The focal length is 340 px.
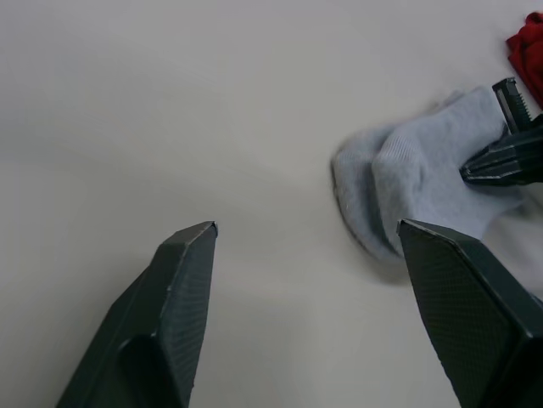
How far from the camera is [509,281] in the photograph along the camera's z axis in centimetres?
6.4

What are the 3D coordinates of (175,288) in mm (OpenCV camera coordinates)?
(-19, 17, 65)

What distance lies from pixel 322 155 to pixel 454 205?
87 mm

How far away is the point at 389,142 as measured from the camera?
0.170m

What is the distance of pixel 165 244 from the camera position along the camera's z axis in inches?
3.00

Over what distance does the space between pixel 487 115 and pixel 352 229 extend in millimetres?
146

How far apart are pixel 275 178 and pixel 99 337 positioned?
0.313 ft

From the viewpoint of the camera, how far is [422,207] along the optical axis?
16.7cm

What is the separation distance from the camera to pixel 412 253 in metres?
0.093

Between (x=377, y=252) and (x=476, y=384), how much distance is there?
0.296ft

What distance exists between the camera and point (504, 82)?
0.773ft

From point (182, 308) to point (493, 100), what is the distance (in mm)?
253

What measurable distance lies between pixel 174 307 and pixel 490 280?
6.1 centimetres

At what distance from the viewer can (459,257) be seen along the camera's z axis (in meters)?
0.070

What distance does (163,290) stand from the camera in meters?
0.063

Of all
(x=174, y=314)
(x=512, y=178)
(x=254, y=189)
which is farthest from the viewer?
(x=512, y=178)

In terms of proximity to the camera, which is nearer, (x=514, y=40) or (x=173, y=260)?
(x=173, y=260)

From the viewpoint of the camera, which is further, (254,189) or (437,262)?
(254,189)

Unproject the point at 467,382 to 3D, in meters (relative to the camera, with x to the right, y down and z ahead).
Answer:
(0.039, 0.036, 0.066)

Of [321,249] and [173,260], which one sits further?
[321,249]

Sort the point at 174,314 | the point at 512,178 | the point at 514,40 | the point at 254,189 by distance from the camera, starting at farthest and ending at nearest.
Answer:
1. the point at 514,40
2. the point at 512,178
3. the point at 254,189
4. the point at 174,314

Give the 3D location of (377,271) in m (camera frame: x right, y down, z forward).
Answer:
(0.048, 0.031, 0.150)

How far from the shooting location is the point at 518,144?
0.671 ft
